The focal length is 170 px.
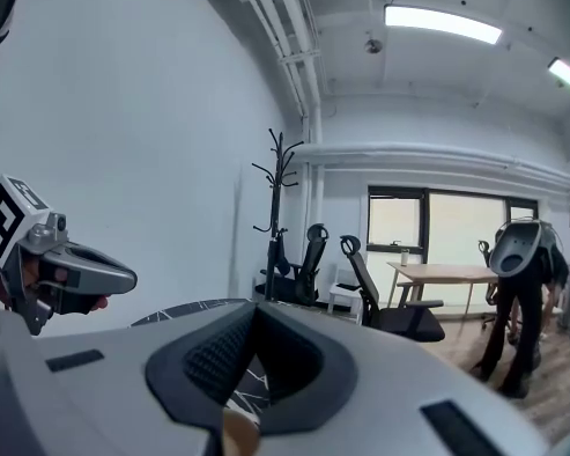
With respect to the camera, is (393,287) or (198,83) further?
(393,287)

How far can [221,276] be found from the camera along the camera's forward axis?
1175mm

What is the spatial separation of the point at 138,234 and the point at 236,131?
104.2 cm

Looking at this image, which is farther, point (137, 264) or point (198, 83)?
point (198, 83)

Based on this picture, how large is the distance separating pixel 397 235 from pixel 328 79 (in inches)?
101.10

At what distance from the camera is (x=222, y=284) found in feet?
3.911

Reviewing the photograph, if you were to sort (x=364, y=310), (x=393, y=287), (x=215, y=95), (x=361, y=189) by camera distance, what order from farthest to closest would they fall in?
(x=361, y=189) > (x=393, y=287) > (x=364, y=310) > (x=215, y=95)

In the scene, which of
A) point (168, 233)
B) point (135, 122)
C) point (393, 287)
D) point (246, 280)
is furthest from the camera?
point (393, 287)

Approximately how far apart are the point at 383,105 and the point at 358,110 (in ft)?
1.264

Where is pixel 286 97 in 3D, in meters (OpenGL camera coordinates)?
(0.078, 2.020, -2.318)

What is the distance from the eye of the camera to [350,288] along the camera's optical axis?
79.58 inches

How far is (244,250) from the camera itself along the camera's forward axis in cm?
147.5

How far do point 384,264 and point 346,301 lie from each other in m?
0.781

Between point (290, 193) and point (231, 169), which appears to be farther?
point (290, 193)

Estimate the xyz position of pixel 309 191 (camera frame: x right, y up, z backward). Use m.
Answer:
(0.334, 0.489, -2.327)

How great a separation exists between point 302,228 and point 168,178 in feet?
5.999

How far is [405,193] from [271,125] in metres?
2.115

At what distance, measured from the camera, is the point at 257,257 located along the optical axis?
1725 mm

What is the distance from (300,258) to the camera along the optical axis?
2.350 metres

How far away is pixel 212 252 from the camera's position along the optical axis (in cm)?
106.0

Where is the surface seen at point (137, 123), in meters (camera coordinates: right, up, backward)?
(-0.604, 0.440, -0.490)

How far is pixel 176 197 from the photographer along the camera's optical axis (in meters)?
0.755

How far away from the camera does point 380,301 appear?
2413 millimetres
